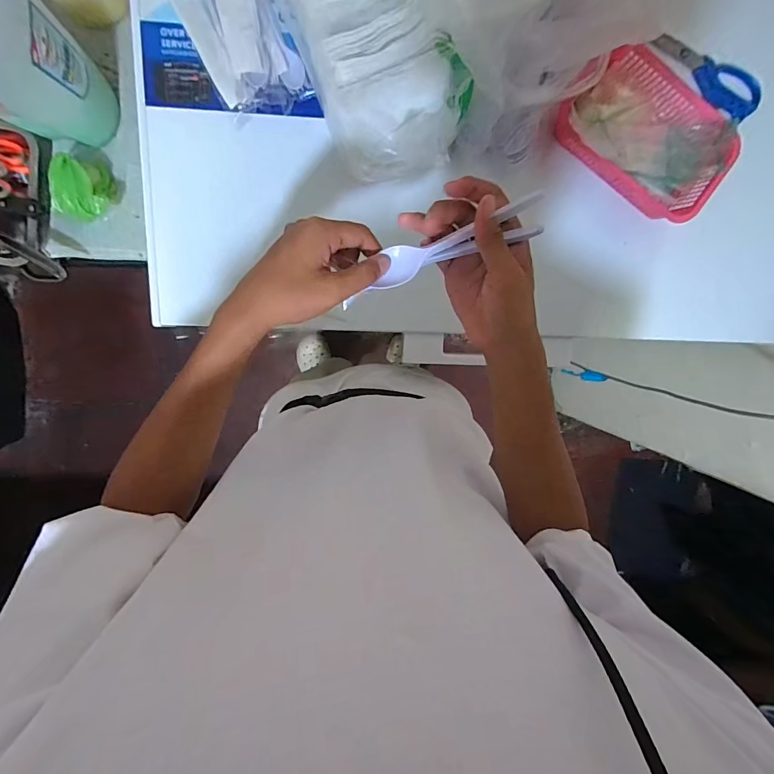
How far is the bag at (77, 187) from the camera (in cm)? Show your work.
Opposite edges: (75, 156), (75, 219)
Actual size ≈ 9.7 cm
Size in pixels = 219 - 156 = 63 px
Focal length ≈ 400 px
Depth = focal length · actual size / size in pixels = 400 · 9.7 / 63 = 61.6 cm
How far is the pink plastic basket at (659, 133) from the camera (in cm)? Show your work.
Opposite edges: (566, 101), (694, 218)
Actual size ≈ 22.3 cm
Size in pixels = √((694 - 566)² + (218 - 101)²) = 173 px
Depth = focal length · actual size / size in pixels = 400 · 22.3 / 173 = 51.6 cm
